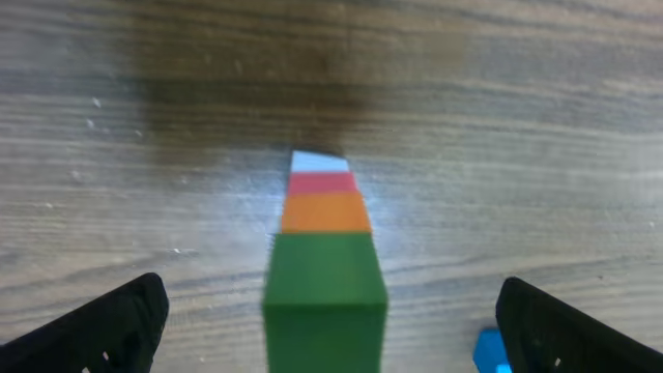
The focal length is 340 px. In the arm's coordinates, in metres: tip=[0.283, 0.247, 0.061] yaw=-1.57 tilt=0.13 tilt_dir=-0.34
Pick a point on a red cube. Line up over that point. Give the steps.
Red cube: pixel (322, 183)
Where the gripper would land: (326, 194)
Offset right in the picture ~ -0.003 m
Offset up in the picture ~ 0.022 m
Picture right, in the arm's axes = (cos(yaw), sin(yaw)) = (cos(-1.57), sin(-1.57)) = (0.001, -1.000)
Picture up, in the arm's axes = (-sin(yaw), cos(yaw)) = (1.000, 0.001)
Move = offset right * picture right + offset up * picture up = -0.003 * (0.001, -1.000) + 0.022 * (1.000, 0.001) = (0.022, 0.003) m
New position = tip + move = (0.283, 0.247) + (0.022, 0.003) = (0.305, 0.250) m
Distance to move = sqrt(0.022**2 + 0.003**2) = 0.022 m
Already lined up (within 0.02 m)? 0.022 >= 0.02, so no
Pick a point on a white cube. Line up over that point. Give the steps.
White cube: pixel (319, 162)
Where the gripper would land: (326, 194)
Offset right in the picture ~ -0.004 m
Offset up in the picture ~ 0.018 m
Picture right, in the arm's axes = (cos(yaw), sin(yaw)) = (cos(-1.57), sin(-1.57)) = (0.001, -1.000)
Picture up, in the arm's axes = (-sin(yaw), cos(yaw)) = (1.000, 0.001)
Move = offset right * picture right + offset up * picture up = -0.004 * (0.001, -1.000) + 0.018 * (1.000, 0.001) = (0.018, 0.004) m
New position = tip + move = (0.283, 0.247) + (0.018, 0.004) = (0.301, 0.251) m
Distance to move = sqrt(0.018**2 + 0.004**2) = 0.018 m
Already lined up (within 0.02 m)? 0.018 < 0.02, so yes
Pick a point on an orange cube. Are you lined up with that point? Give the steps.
Orange cube: pixel (326, 211)
Where the gripper would land: (326, 194)
Offset right in the picture ~ -0.002 m
Offset up in the picture ~ 0.022 m (measured in the arm's xy plane; from this camera angle, the point appears below the landing spot)
Picture right, in the arm's axes = (cos(yaw), sin(yaw)) = (cos(-1.57), sin(-1.57)) = (0.001, -1.000)
Picture up, in the arm's axes = (-sin(yaw), cos(yaw)) = (1.000, 0.001)
Move = offset right * picture right + offset up * picture up = -0.002 * (0.001, -1.000) + 0.022 * (1.000, 0.001) = (0.022, 0.002) m
New position = tip + move = (0.283, 0.247) + (0.022, 0.002) = (0.305, 0.249) m
Distance to move = sqrt(0.022**2 + 0.002**2) = 0.022 m
Lined up (within 0.02 m)? 0.022 >= 0.02, so no
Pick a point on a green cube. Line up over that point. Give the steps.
Green cube: pixel (324, 290)
Where the gripper would land: (326, 194)
Offset right in the picture ~ -0.003 m
Offset up in the picture ~ 0.019 m (measured in the arm's xy plane; from this camera angle, the point appears below the landing spot)
Picture right, in the arm's axes = (cos(yaw), sin(yaw)) = (cos(-1.57), sin(-1.57)) = (0.001, -1.000)
Picture up, in the arm's axes = (-sin(yaw), cos(yaw)) = (1.000, 0.001)
Move = offset right * picture right + offset up * picture up = -0.003 * (0.001, -1.000) + 0.019 * (1.000, 0.001) = (0.019, 0.003) m
New position = tip + move = (0.283, 0.247) + (0.019, 0.003) = (0.302, 0.250) m
Distance to move = sqrt(0.019**2 + 0.003**2) = 0.019 m
Already lined up (within 0.02 m)? 0.019 < 0.02, so yes
